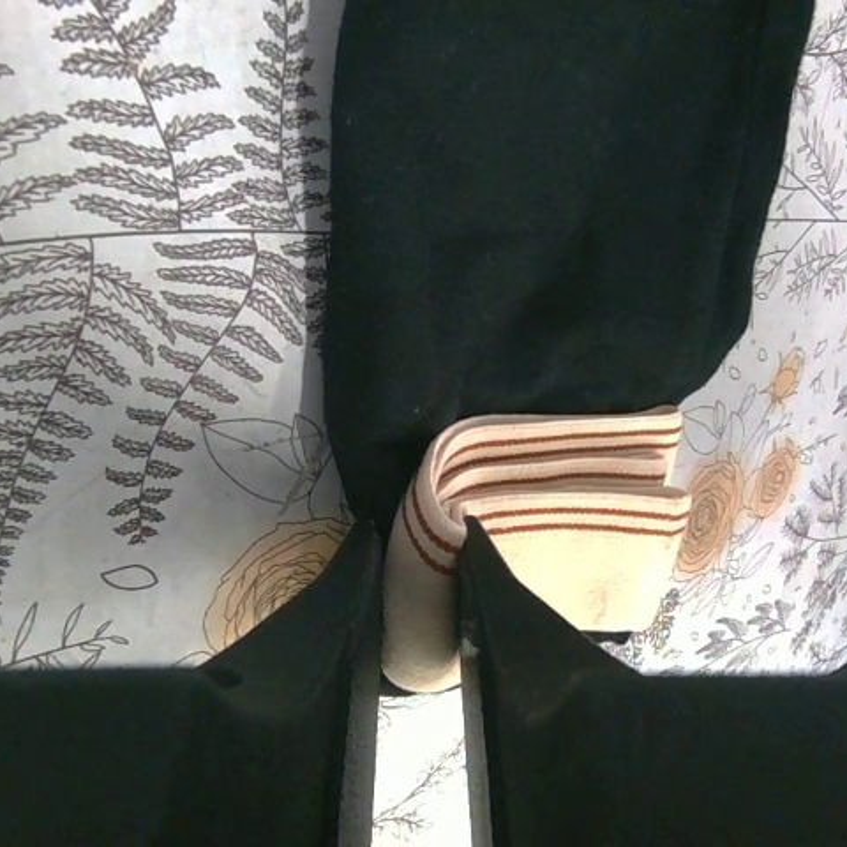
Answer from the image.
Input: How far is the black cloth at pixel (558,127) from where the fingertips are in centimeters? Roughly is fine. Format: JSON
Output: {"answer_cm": 8}
